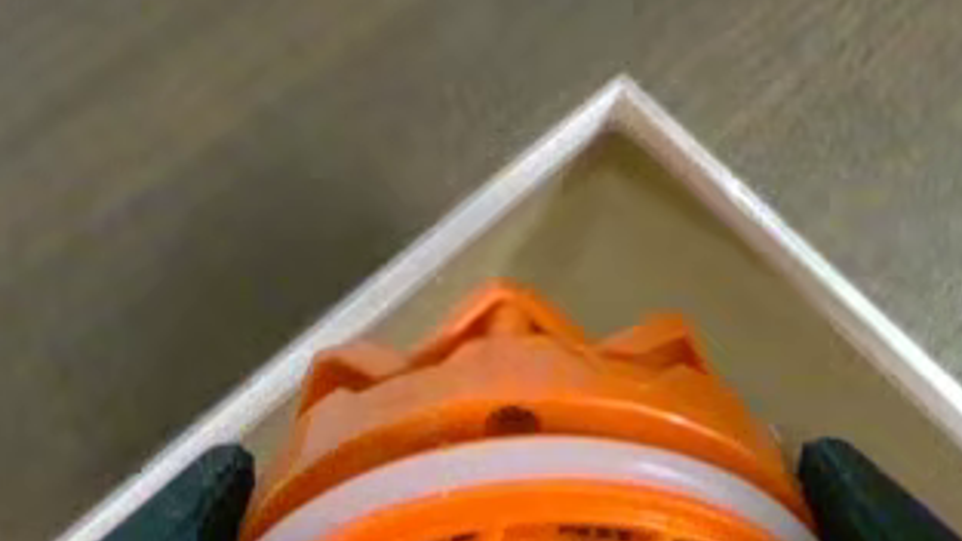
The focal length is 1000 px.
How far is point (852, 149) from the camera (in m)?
0.29
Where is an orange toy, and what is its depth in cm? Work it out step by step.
Position in the image: (524, 530)
Edges: (259, 488), (794, 488)
Size in the image = 794 − 259 = 535 px
Actual size ≈ 4.1 cm
Distance = focal length × actual size ÷ size in the image = 1000 × 4.1 ÷ 535 = 7.7 cm
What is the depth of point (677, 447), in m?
0.08
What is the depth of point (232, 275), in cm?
27.4
